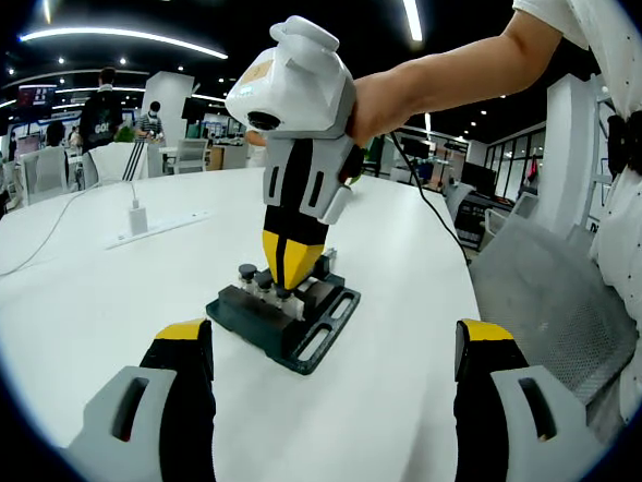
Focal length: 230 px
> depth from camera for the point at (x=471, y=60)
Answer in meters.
0.120 m
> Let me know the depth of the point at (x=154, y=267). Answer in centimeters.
27.7 cm
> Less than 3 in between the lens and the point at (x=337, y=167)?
no
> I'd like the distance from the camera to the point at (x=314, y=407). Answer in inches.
6.0 in
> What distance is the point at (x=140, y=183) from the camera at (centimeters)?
70.0 cm
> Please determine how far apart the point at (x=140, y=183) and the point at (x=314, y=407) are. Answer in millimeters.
978 mm
